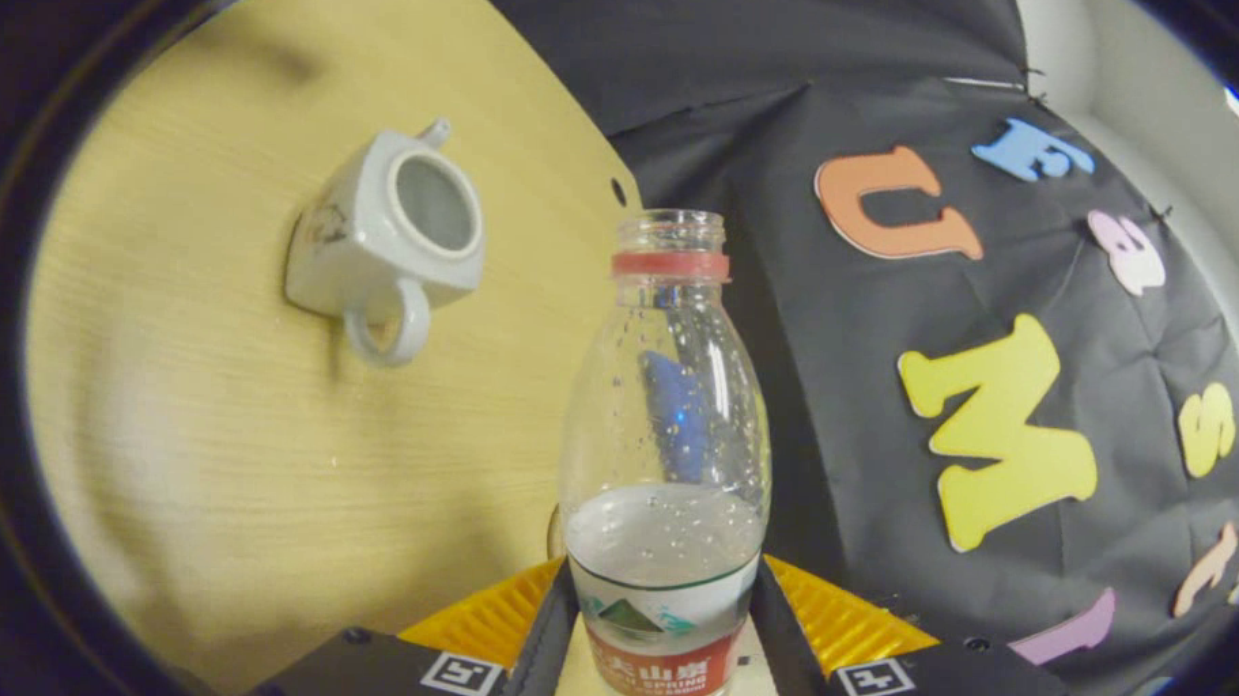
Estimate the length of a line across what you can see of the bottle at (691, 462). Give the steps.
Physical size: about 5.3 cm
Edge pixels: (562, 456), (769, 467)
Apparent size = sqrt((769 - 562)^2 + (467 - 456)^2) = 207 px
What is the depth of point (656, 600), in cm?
9.9
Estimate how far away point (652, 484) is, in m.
0.098
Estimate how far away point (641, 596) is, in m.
0.099
